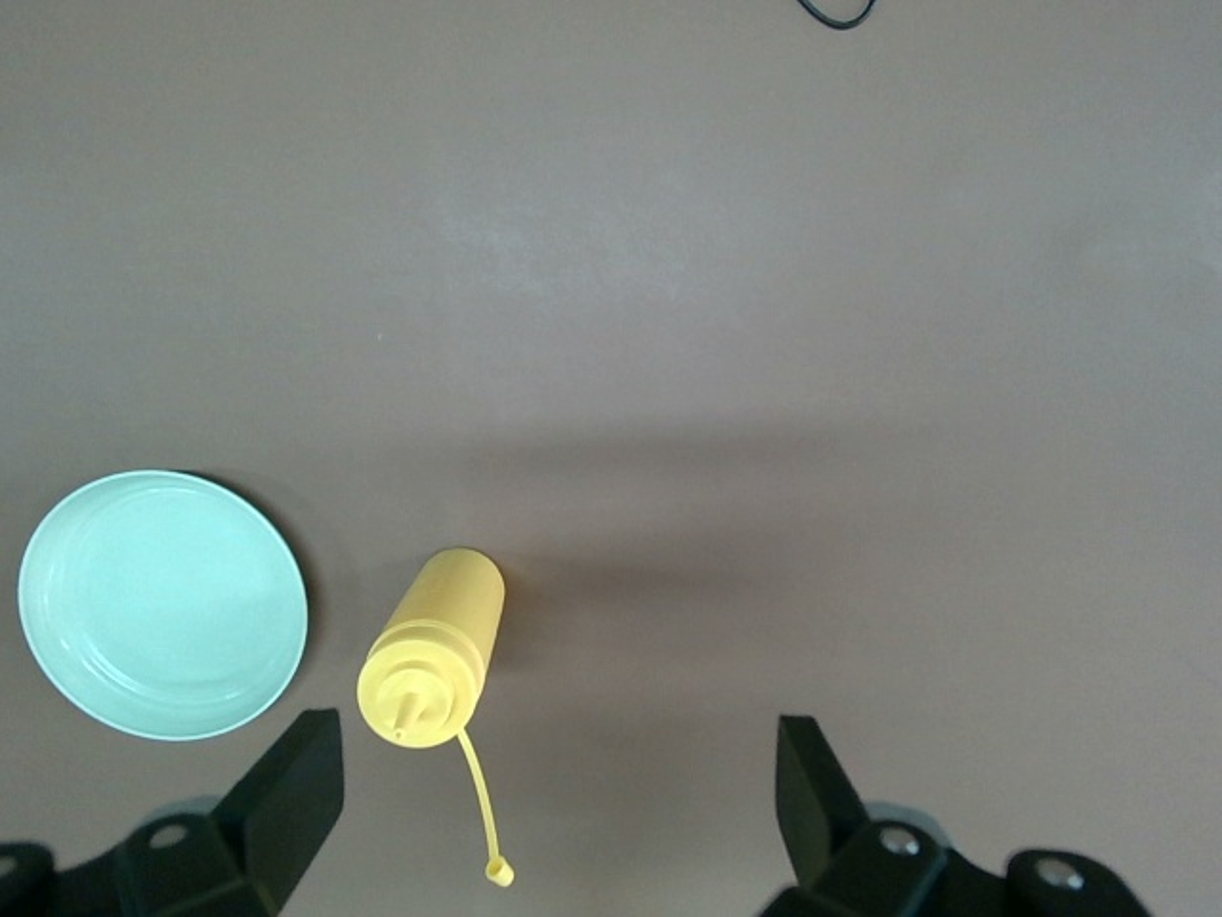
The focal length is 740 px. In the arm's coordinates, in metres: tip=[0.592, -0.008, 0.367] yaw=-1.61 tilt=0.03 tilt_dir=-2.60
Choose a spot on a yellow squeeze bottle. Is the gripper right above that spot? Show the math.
Yellow squeeze bottle: at (426, 667)
Where the gripper would land: (587, 474)
Error right in the picture ≈ -0.082 m
Error up in the picture ≈ -0.074 m
Picture right, in the arm's axes = (cos(yaw), sin(yaw)) = (cos(-1.61), sin(-1.61)) = (-0.039, -0.999)
Picture up, in the arm's axes = (-sin(yaw), cos(yaw)) = (0.999, -0.039)
Move = error right · picture right + error up · picture up = -0.082 · (-0.039, -0.999) + (-0.074) · (0.999, -0.039) = (-0.071, 0.085) m
New position = tip + move = (0.592, -0.008) + (-0.071, 0.085) = (0.521, 0.077) m
Distance to move = √((-0.071)² + 0.085²) = 0.111 m
Lined up (within 0.02 m)? 0.111 ≥ 0.02, so no
